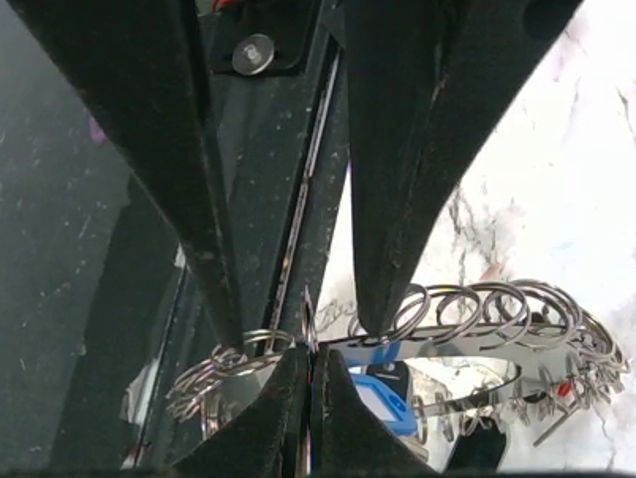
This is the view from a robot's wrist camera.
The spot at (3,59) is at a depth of 20.6 in.
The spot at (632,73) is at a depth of 12.6 in.
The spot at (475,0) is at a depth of 2.8 in.
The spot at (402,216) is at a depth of 4.1 in.
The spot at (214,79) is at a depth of 16.8 in.
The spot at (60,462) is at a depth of 14.6 in.
